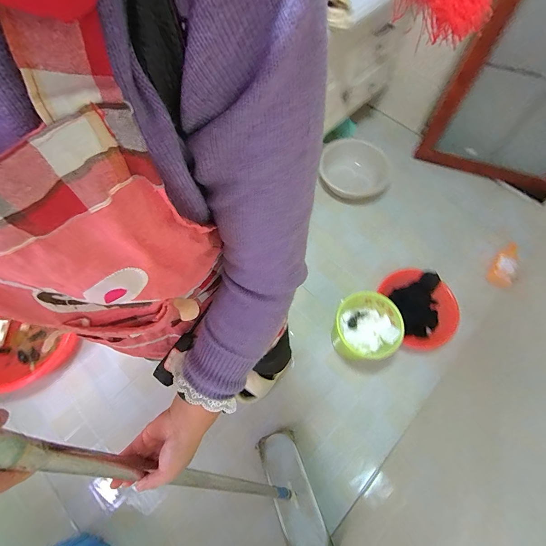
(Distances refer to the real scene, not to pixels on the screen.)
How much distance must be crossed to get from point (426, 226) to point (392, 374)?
795 mm

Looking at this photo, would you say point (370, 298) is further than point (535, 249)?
No

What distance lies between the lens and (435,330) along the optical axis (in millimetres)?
1328

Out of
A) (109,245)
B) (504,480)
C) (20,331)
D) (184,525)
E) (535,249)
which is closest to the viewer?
(109,245)

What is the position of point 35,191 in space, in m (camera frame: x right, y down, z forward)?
(-0.092, -0.032, 0.119)

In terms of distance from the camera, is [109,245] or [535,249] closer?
[109,245]

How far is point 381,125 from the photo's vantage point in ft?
5.748

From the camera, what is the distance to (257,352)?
1.141ft

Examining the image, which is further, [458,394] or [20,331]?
[20,331]

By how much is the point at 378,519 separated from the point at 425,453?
0.295 meters

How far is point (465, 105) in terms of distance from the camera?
1.464 metres

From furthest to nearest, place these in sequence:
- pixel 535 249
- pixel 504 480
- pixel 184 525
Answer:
pixel 535 249
pixel 184 525
pixel 504 480

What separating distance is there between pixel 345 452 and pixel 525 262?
4.397ft

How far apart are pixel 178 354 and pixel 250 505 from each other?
114.7 cm

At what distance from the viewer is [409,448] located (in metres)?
1.206

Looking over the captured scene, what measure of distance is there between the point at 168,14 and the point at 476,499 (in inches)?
58.37

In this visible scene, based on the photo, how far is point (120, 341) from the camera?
0.399 metres

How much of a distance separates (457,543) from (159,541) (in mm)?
1031

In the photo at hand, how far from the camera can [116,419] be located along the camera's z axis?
120.3 cm

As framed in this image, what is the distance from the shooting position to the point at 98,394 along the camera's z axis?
49.15 inches

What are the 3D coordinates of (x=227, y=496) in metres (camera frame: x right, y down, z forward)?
(-0.185, 0.904, 1.235)

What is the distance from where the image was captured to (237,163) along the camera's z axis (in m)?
0.181

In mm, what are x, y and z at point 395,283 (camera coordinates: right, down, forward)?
(585, 51, 1463)
